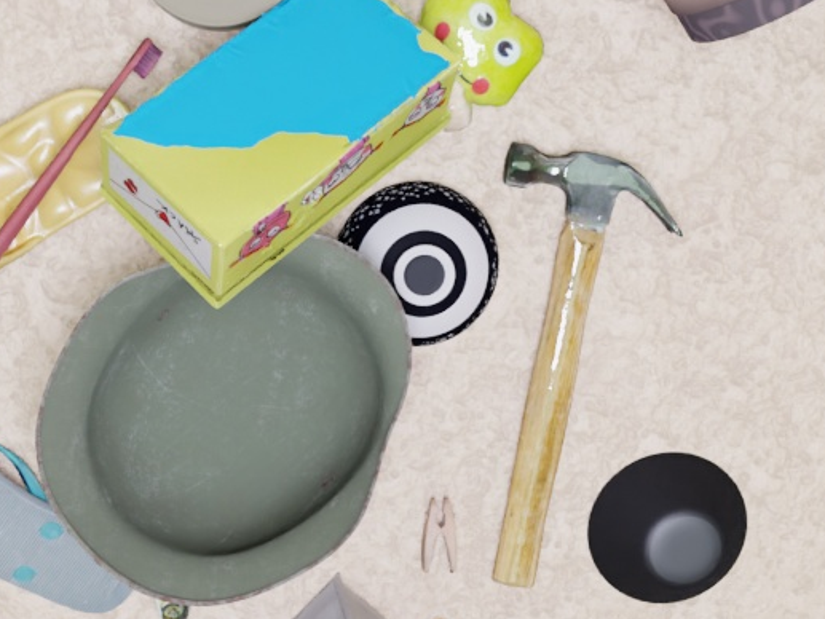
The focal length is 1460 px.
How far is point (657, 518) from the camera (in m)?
1.086
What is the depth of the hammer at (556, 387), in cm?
109.1
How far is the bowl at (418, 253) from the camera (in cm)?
105.0
